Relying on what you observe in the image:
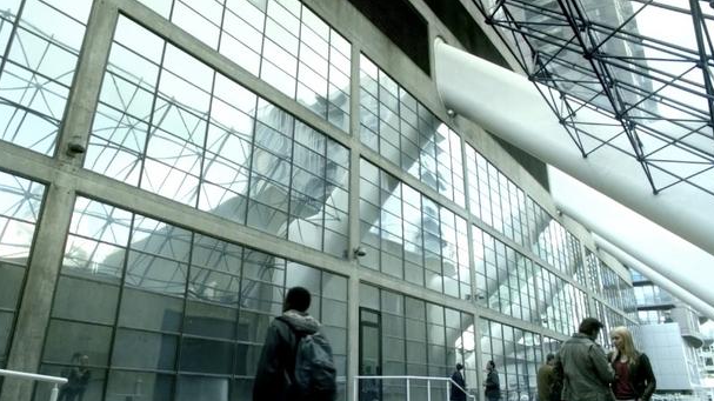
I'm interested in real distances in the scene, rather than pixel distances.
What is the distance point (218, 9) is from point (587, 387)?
42.8 feet

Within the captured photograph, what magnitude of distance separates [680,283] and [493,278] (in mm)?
8297

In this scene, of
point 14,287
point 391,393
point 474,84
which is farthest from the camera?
point 474,84

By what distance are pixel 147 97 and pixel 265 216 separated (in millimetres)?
4217

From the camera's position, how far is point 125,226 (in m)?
9.94

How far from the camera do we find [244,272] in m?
12.1

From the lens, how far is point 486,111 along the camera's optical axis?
1789 centimetres

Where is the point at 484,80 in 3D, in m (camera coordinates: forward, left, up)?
(18.67, -4.72, 4.48)

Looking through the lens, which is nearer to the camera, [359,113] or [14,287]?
[14,287]

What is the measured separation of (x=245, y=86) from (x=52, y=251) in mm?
6991

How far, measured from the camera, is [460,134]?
25331 millimetres

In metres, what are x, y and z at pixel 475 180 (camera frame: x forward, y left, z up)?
(25.70, -6.12, 1.01)

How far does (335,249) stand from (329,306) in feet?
6.05

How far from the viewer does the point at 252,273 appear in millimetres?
12330

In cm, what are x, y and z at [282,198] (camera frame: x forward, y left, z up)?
(1399, 215, 6)

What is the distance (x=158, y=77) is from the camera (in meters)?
11.4

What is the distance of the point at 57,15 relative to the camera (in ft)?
32.0

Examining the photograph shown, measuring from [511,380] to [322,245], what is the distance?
14.4 metres

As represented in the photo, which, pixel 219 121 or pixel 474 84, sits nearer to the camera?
pixel 219 121

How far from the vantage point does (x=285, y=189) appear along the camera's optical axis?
14.1 metres

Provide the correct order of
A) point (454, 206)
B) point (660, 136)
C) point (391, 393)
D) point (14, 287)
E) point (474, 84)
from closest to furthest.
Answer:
point (14, 287)
point (660, 136)
point (391, 393)
point (474, 84)
point (454, 206)

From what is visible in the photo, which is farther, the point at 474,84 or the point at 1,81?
the point at 474,84

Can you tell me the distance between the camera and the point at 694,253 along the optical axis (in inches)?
818
